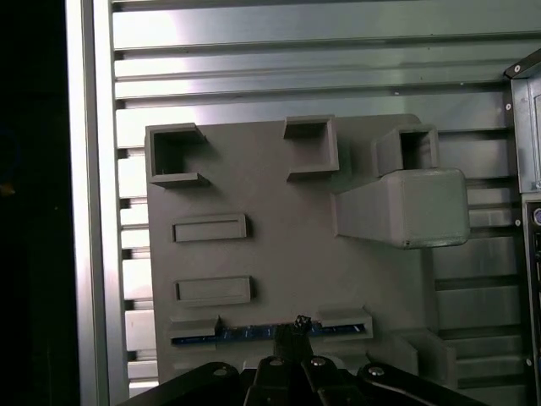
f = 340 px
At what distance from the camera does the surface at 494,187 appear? The depth is 271 millimeters.
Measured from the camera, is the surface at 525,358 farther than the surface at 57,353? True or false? false
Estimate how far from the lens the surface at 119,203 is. Close to 264 millimeters.
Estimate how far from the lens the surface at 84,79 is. It's about 265 millimeters away.
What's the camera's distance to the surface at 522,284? Around 262 millimeters.
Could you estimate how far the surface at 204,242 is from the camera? It's roughly 256 millimeters from the lens.
